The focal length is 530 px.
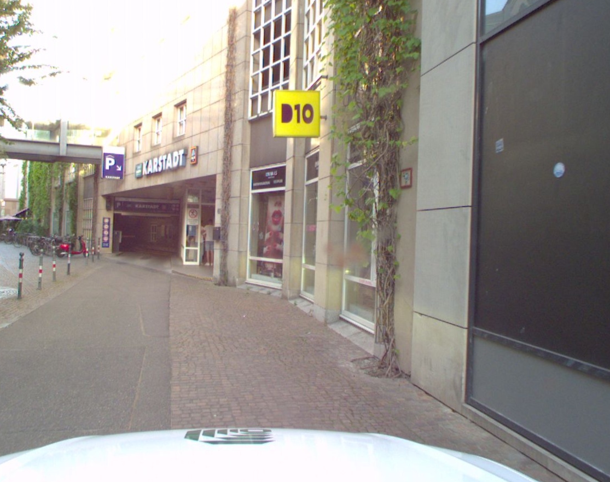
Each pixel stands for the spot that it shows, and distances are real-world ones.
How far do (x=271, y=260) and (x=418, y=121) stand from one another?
340 inches

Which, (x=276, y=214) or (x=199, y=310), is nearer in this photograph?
(x=199, y=310)

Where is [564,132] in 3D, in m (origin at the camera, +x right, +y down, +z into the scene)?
(1.62, -0.70, 3.71)

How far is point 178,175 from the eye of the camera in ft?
59.9

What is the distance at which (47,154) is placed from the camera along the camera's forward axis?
23164 millimetres

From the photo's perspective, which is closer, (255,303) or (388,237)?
(388,237)

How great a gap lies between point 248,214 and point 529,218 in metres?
11.3

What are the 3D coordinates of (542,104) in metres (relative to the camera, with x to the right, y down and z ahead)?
(1.58, -0.92, 3.92)

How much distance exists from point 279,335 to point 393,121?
3429 millimetres

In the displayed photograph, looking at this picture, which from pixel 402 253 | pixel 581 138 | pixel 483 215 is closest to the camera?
pixel 581 138

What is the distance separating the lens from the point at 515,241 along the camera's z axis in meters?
4.17

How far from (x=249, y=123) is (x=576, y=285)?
1223 centimetres

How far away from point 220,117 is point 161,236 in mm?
19150

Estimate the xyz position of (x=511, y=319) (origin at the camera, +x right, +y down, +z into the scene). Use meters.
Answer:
(1.47, 0.57, 4.24)

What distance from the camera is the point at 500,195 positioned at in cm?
437

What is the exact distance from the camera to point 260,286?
46.1 feet

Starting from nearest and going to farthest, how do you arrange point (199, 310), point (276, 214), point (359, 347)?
point (359, 347)
point (199, 310)
point (276, 214)

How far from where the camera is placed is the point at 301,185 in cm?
1220

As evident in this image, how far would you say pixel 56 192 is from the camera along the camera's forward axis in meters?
39.9

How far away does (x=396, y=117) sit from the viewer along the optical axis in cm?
635

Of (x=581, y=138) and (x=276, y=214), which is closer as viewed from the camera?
(x=581, y=138)

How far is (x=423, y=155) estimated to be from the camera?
18.2ft

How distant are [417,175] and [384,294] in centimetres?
156
